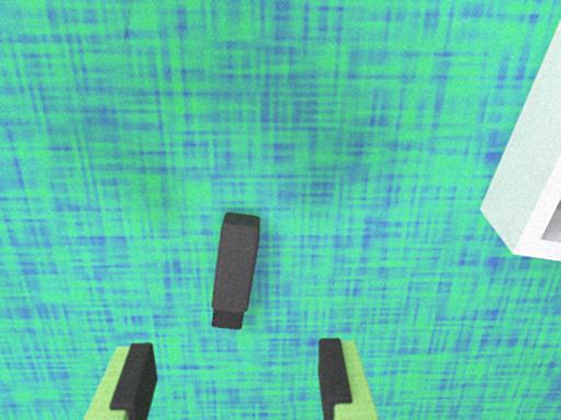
Prompt: How far to the side of the end effector does the spot at pixel 38,172 lie, in millimeters? Tell me briefly.
Response: 69 mm left to line up with the spot at pixel 38,172.

Prompt: how far ahead of the gripper tips is the plug along its axis
I need it in millimeters. Tell me briefly.
Response: 53 mm forward.

Prompt: Does the end effector need a leftward or rightward shift to align with the spot at pixel 91,194? Tell me briefly.
Response: Going by the photo, left.

Prompt: What lateral offset separates the plug from the gripper's fingertips, in millimeters? Tell me briefly.
Response: About 4 mm left, I think.

Prompt: Describe the move, relative to the hand, that would put the fingertips at the spot at pixel 29,71. I need it in millimeters. Tell me briefly.
Response: You'd move 64 mm left, 64 mm up and 57 mm forward.

Prompt: how far forward must the claw go to be level with the spot at pixel 38,172
I need it in millimeters. Tell me briefly.
Response: Around 60 mm forward.

Prompt: How far from the camera would you say the spot at pixel 91,194 is, in millimeters? Tell me briefly.
Response: I'd say 182 mm.

